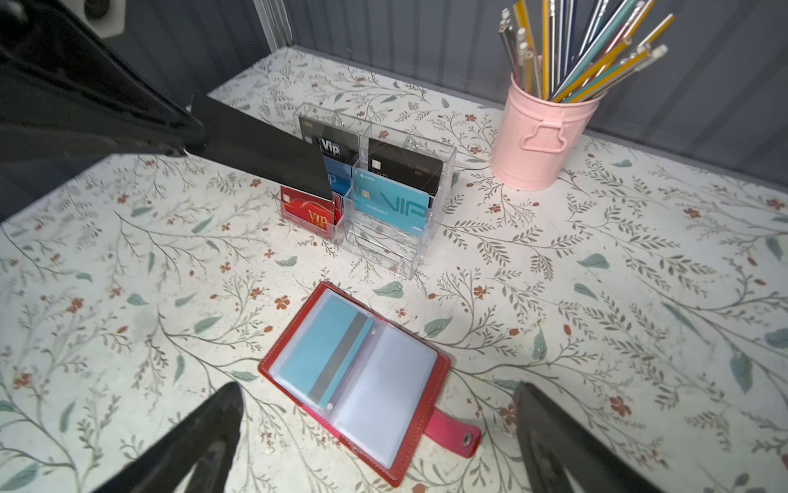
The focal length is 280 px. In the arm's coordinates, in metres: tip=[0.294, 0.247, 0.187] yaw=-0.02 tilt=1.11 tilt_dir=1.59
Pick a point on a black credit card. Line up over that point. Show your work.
Black credit card: at (264, 153)
Spot straight below the gripper: (392, 436)
Error right in the picture ~ -0.066 m
Error up in the picture ~ 0.122 m
Picture right, in the arm's axes = (cos(yaw), sin(yaw)) = (cos(-0.02), sin(-0.02)) = (1.000, -0.020)
Picture up, in the arm's axes = (-sin(yaw), cos(yaw)) = (0.020, 1.000)
Move = error right * picture right + error up * picture up = -0.066 * (1.000, -0.020) + 0.122 * (0.020, 1.000) = (-0.064, 0.123) m
Target = tip + move = (0.294, 0.247) + (-0.064, 0.123) = (0.230, 0.370) m
Distance to move = sqrt((-0.064)**2 + 0.123**2) = 0.139 m
Already lined up (within 0.02 m)? 0.139 >= 0.02, so no
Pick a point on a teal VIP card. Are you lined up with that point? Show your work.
Teal VIP card: at (390, 204)
Spot straight below the gripper: (392, 436)
Error right in the picture ~ 0.006 m
Error up in the picture ~ 0.197 m
Picture right, in the arm's axes = (cos(yaw), sin(yaw)) = (cos(-0.02), sin(-0.02)) = (1.000, -0.020)
Picture up, in the arm's axes = (-sin(yaw), cos(yaw)) = (0.020, 1.000)
Move = error right * picture right + error up * picture up = 0.006 * (1.000, -0.020) + 0.197 * (0.020, 1.000) = (0.010, 0.197) m
Target = tip + move = (0.294, 0.247) + (0.010, 0.197) = (0.304, 0.444) m
Distance to move = sqrt(0.010**2 + 0.197**2) = 0.197 m
Lined up (within 0.02 m)? 0.197 >= 0.02, so no
